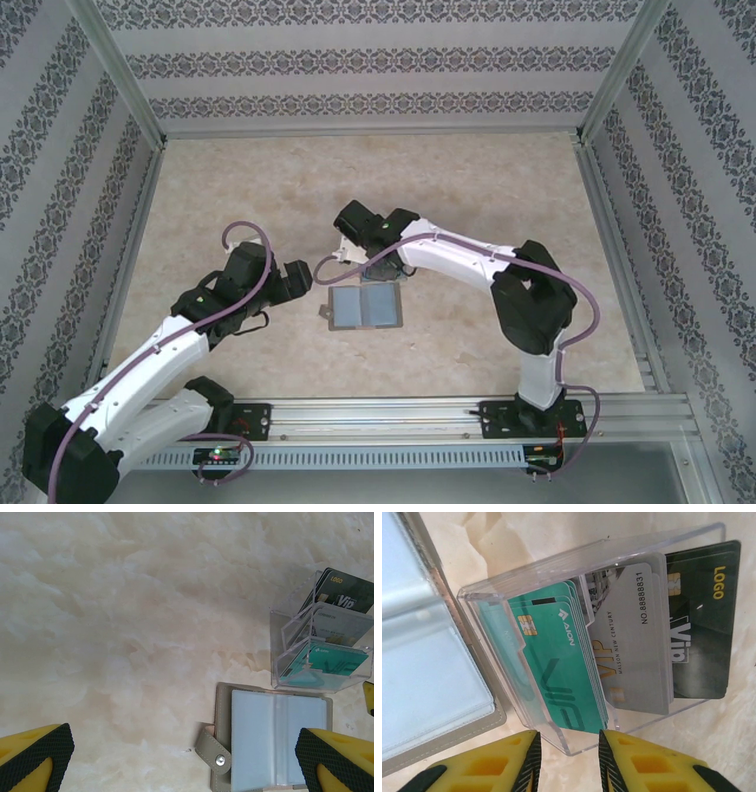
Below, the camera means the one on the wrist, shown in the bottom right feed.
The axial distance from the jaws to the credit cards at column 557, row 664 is 3.3 cm.
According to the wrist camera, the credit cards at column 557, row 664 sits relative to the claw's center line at 1.8 cm up.
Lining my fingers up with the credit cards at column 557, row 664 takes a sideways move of 0.6 cm left.
